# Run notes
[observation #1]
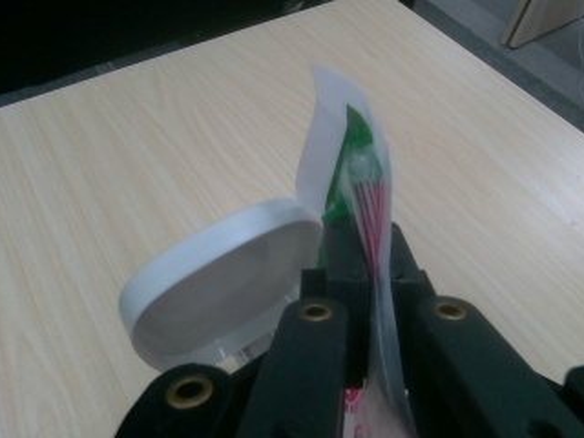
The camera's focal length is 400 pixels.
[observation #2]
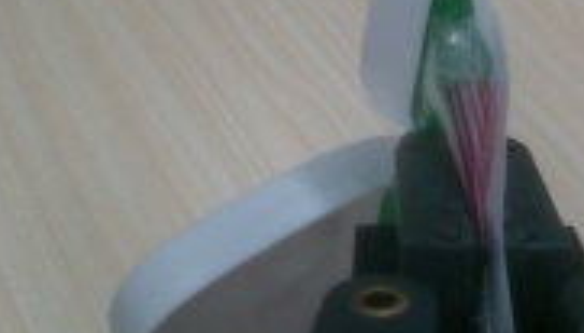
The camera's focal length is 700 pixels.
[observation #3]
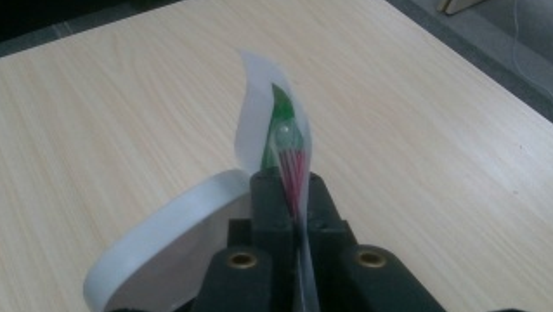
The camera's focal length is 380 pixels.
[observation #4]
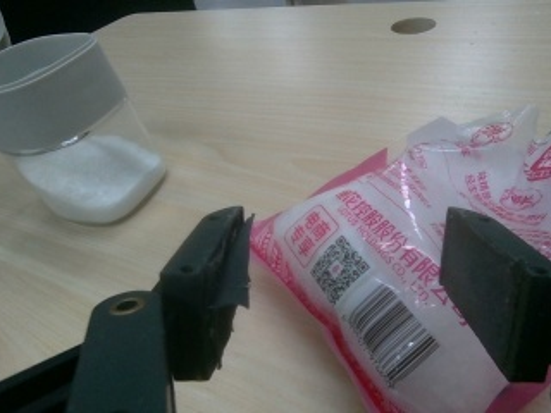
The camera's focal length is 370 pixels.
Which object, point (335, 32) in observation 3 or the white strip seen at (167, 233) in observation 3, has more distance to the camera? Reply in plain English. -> The farther one is point (335, 32) in observation 3.
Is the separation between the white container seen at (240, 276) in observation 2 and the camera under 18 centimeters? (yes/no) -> yes
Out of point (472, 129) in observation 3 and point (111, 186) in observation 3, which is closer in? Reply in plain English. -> That would be point (111, 186) in observation 3.
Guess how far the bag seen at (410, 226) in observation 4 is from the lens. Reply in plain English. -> It's 13.6 centimeters away.
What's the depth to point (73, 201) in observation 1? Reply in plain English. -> The camera is 33.9 centimeters from point (73, 201) in observation 1.
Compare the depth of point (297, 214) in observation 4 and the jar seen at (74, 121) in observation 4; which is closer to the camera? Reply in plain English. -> It's point (297, 214) in observation 4.
